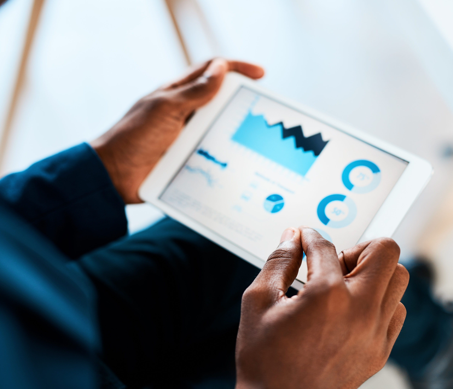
Q: The white digital tablet at <280, 174>: how wide?
A: To fit around the white digital tablet at <280, 174>, the fingers should spread 0.123 meters.
